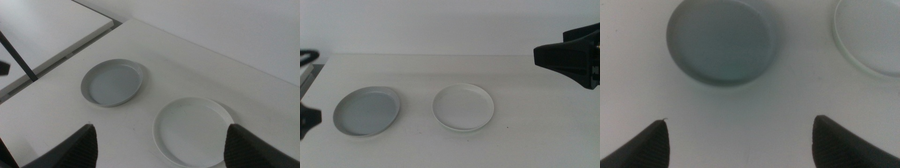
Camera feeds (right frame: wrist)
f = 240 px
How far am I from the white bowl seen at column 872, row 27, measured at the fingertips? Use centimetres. Right now, the white bowl seen at column 872, row 27 is 40.6 centimetres from the gripper tips.
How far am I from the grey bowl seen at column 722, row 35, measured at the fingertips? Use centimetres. Right now, the grey bowl seen at column 722, row 35 is 29.3 centimetres from the gripper tips.
